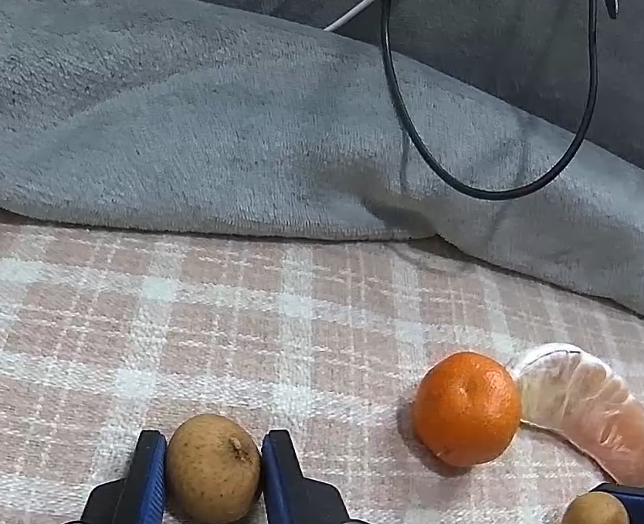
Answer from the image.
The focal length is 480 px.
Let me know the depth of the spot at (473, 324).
0.201 metres
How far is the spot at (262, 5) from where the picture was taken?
0.187 metres
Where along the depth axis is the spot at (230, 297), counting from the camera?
0.163 metres
